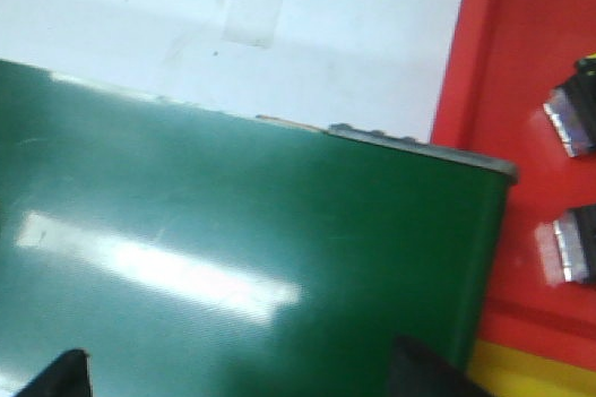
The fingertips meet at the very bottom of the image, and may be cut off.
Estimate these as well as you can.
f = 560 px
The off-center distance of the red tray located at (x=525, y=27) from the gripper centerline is 15.5 cm right.
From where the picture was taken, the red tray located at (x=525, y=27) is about 30.7 cm away.
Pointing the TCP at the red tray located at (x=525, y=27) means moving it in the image up.
